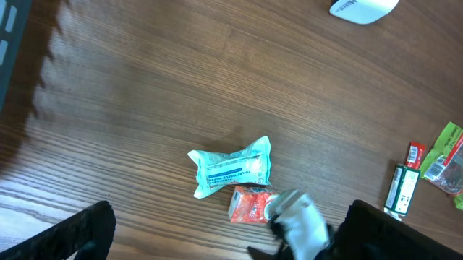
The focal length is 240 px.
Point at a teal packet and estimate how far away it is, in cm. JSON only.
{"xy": [241, 166], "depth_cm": 33.6}
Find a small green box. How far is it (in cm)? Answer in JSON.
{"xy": [404, 183], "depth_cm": 46.1}
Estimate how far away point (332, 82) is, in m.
0.412
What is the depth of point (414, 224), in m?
0.509
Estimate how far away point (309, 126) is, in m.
0.410
